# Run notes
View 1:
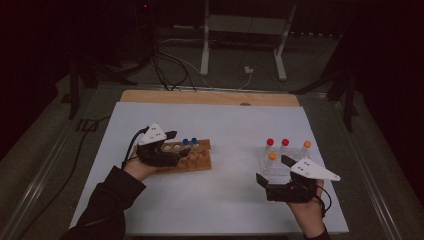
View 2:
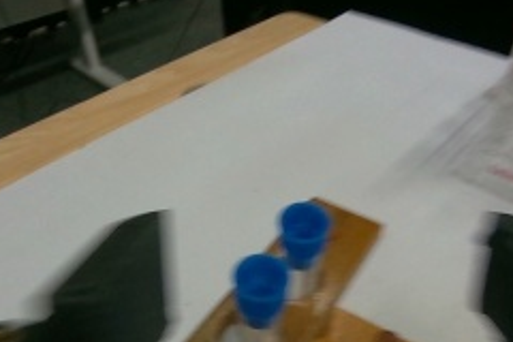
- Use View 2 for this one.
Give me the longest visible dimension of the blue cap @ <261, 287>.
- ~2.2 centimetres
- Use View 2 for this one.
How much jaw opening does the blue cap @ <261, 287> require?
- ~1.4 centimetres
